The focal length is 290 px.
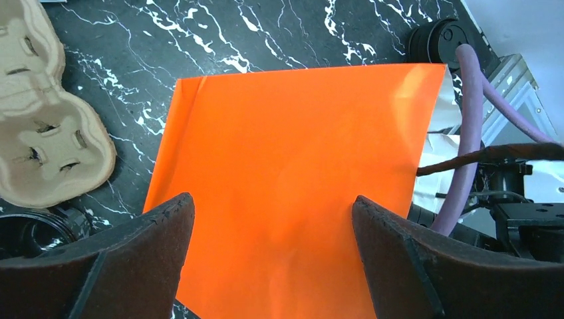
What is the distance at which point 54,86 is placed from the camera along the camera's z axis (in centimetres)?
27.8

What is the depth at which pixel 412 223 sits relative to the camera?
0.324ft

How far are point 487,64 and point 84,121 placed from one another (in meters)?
0.686

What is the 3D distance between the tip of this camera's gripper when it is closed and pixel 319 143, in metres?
0.053

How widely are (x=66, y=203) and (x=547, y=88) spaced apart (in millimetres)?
857

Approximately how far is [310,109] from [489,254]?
5.46 inches

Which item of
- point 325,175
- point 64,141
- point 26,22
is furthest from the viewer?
point 64,141

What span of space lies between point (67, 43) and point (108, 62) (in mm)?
44

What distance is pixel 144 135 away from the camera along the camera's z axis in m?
0.357

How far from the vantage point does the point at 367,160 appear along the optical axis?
163mm

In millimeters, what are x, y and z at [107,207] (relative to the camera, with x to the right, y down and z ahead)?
(-207, 56, 349)

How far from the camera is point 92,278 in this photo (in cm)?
6.6

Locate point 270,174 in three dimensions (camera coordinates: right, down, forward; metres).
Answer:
(-0.005, 0.008, 0.198)

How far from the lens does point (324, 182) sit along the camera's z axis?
0.174 meters

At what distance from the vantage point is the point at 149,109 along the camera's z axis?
358 millimetres

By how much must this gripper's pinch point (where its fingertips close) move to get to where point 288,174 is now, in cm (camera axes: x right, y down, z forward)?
(1.0, -1.0, 4.1)

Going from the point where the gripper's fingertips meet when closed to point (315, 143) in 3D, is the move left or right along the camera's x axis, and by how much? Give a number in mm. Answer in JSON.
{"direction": "right", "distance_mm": 27}

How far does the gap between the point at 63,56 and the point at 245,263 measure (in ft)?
0.897

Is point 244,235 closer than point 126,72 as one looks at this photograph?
Yes

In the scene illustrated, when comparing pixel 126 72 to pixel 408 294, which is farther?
pixel 126 72

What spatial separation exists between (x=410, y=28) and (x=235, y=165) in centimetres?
43.3

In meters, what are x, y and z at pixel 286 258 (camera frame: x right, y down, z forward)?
(0.006, 0.060, 0.178)

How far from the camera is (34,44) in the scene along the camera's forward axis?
0.285m

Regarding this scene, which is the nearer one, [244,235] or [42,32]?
[244,235]

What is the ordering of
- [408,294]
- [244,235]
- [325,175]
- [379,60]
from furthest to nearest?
1. [379,60]
2. [244,235]
3. [325,175]
4. [408,294]

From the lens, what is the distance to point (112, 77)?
342mm

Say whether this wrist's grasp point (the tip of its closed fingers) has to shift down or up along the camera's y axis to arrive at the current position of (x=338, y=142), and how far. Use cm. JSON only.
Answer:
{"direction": "up", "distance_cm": 3.0}
